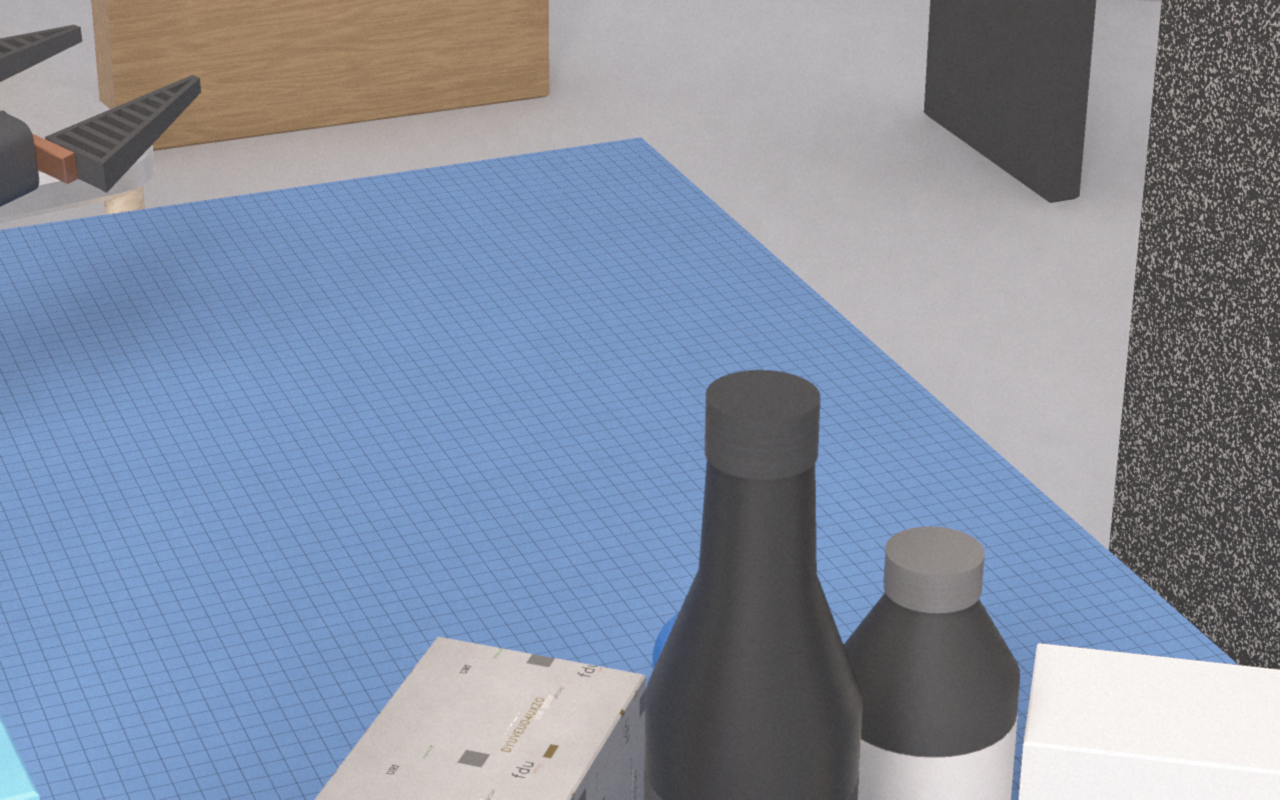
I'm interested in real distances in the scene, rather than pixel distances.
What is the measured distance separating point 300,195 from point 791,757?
76.1 cm

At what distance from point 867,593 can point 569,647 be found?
0.12 m

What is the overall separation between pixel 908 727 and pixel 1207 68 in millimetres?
852

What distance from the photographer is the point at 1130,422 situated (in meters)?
1.75

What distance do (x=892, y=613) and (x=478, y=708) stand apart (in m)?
0.14

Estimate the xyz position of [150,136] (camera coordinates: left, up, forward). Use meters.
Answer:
(0.184, 0.099, 1.045)

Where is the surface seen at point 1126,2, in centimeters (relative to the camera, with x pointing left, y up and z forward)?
(-64.3, 52.5, 367.2)

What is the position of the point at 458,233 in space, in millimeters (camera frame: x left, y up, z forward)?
(91, 84, 1400)

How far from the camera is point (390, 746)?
0.87m

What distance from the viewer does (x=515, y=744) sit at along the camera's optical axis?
2.849 feet

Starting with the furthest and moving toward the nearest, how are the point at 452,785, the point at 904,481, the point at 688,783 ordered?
the point at 904,481, the point at 452,785, the point at 688,783

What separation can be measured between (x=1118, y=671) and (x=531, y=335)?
1.488ft

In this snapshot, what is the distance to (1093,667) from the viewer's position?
91.0 cm

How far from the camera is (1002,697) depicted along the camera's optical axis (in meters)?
0.84

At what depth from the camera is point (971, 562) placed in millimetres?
834

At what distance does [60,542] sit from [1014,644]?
0.38 meters

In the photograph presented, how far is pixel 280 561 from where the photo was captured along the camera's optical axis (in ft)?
3.63

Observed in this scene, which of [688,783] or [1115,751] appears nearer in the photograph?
[688,783]

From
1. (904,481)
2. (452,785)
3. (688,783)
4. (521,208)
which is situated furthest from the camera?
(521,208)

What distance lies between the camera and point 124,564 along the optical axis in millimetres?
1102

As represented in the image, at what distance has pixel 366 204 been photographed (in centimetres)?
143.3

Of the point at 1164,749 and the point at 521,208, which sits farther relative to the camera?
the point at 521,208
